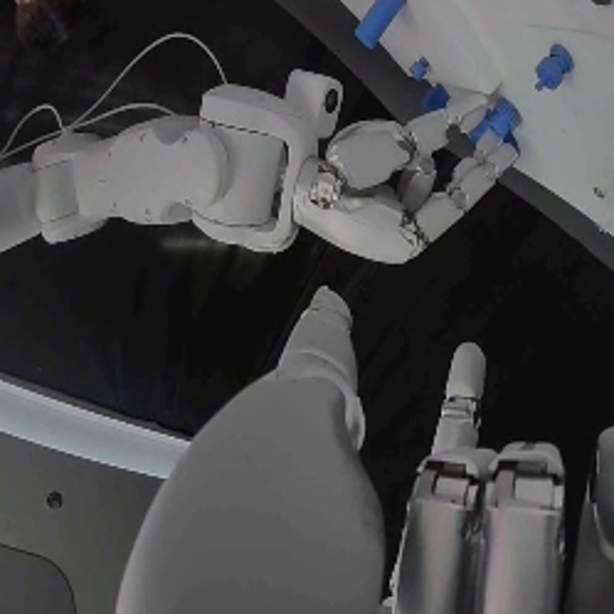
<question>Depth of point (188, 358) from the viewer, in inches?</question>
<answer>53.9 inches</answer>
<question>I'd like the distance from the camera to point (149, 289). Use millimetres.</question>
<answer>1210 millimetres</answer>
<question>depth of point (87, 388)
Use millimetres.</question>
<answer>1386 millimetres</answer>
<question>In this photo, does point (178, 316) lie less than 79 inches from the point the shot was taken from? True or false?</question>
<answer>true</answer>
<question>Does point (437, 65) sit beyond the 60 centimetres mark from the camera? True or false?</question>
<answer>false</answer>
